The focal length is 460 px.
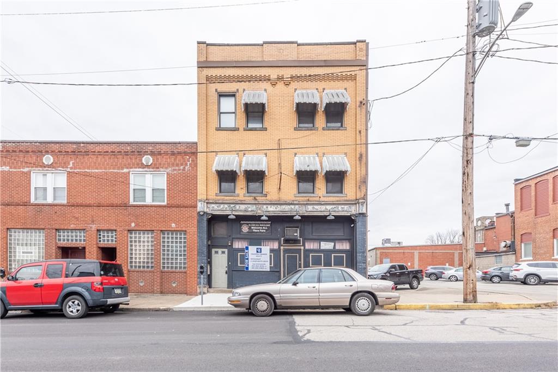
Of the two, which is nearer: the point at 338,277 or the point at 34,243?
the point at 338,277

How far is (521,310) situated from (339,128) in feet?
32.0

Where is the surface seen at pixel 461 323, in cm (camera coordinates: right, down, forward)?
(448, 338, 1118)

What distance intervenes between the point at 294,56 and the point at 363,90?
336 cm

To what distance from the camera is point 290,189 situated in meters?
19.6

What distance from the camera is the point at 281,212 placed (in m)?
19.4

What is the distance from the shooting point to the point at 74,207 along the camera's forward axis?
1962 cm

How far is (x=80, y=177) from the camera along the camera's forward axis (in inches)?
776

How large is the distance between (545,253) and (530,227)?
3.09 m

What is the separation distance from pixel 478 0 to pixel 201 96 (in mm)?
11225

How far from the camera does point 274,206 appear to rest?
63.8ft

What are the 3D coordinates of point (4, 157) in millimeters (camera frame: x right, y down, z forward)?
(-11906, -1251, 19750)

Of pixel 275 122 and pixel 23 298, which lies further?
pixel 275 122

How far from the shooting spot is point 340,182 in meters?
19.8

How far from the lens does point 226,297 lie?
17781 millimetres

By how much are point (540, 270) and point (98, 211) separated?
2518cm

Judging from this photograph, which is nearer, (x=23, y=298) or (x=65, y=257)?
(x=23, y=298)

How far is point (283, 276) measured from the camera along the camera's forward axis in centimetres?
1972

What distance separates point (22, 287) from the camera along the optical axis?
13.5 metres

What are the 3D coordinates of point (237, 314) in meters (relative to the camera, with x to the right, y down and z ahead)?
(-1.25, 3.85, 13.64)

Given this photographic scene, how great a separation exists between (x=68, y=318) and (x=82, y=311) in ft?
1.49
